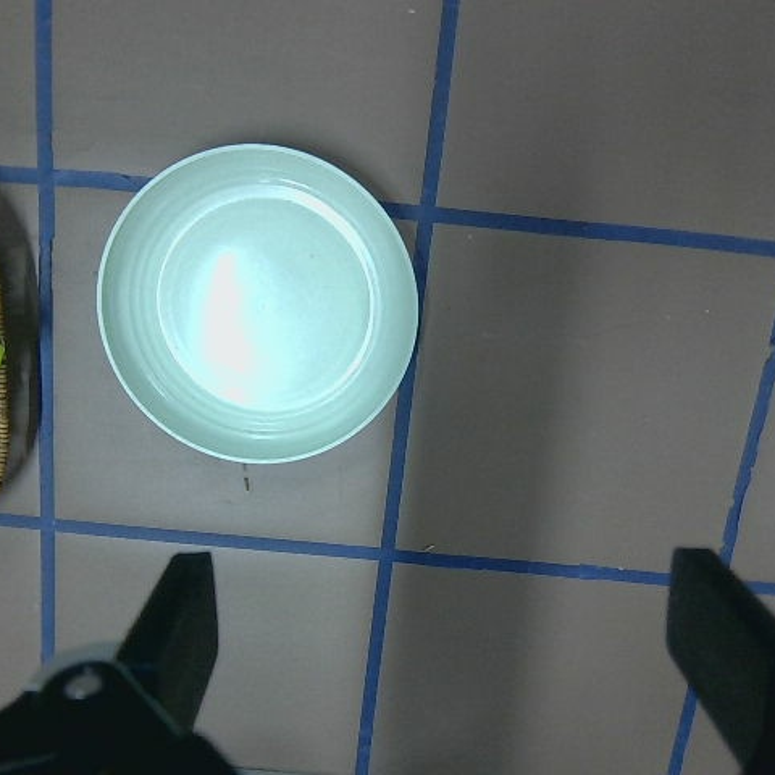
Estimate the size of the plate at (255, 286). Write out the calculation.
Physical size ≈ 19.5 cm
Edges: (97, 304), (417, 304)
Size in the image = 417 - 97 = 320 px
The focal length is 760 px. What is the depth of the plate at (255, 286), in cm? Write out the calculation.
Depth = focal length × physical size / size in the image = 760 × 19.5 / 320 = 46.3 cm
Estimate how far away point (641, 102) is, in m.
0.454
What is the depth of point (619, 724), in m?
0.562
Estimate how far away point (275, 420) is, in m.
0.491
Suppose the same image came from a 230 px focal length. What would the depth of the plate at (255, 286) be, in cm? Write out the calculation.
Depth = focal length × physical size / size in the image = 230 × 19.5 / 320 = 14.0 cm
